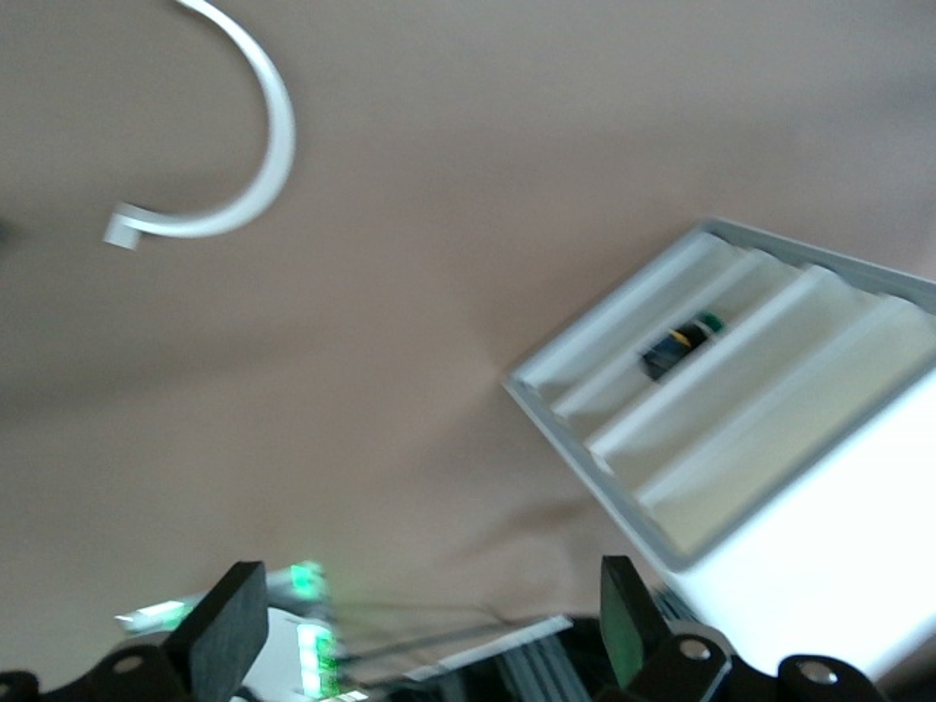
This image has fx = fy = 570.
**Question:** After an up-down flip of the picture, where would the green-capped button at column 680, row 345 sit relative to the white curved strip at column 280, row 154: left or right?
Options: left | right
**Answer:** right

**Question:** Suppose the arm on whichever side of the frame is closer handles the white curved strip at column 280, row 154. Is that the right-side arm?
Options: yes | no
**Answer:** no

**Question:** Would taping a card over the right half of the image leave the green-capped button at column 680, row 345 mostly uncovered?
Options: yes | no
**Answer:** no

